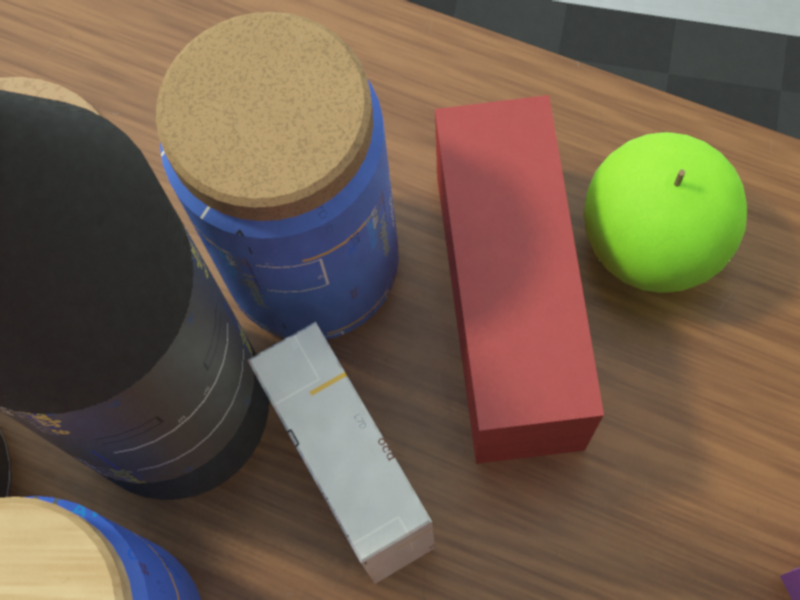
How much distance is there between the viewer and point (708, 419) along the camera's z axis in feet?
1.559

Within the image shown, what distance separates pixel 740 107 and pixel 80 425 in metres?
0.312

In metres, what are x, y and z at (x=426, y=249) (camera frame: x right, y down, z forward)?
(0.011, -0.021, 0.501)

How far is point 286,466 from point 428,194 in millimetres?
126

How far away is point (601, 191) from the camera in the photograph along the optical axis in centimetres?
45.9

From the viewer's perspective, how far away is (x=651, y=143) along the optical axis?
457 millimetres

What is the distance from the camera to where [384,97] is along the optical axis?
52.3 centimetres

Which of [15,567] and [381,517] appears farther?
[381,517]

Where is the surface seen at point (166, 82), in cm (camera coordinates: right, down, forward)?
(-7.1, -6.6, 37.2)

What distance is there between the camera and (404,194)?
0.509 meters

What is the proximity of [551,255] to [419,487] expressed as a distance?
10.6 cm

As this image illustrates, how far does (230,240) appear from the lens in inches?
15.18

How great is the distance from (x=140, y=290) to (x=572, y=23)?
0.969 ft

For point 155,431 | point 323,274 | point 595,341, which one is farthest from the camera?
point 595,341

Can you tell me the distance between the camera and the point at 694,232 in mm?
444

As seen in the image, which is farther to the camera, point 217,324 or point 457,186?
point 457,186

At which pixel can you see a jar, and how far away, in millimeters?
(283, 170), 362 millimeters

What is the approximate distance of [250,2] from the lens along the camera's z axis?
0.540 meters
